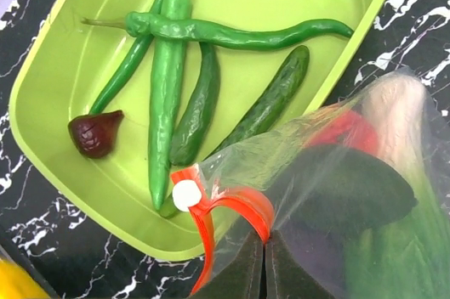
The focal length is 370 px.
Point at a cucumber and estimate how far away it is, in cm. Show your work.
Pixel: (190, 132)
Endpoints: (188, 103), (214, 110)
Span in the image = √((214 - 188)² + (110 - 103)²) = 27 px
Physical span ≈ 2.8 cm
Distance = focal length · physical span / span in the image = 370 · 2.8 / 27 = 38.4 cm
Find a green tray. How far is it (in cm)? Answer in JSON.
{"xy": [76, 53], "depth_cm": 40.3}
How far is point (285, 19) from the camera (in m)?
0.394
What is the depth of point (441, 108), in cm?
35.8
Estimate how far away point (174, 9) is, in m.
0.391
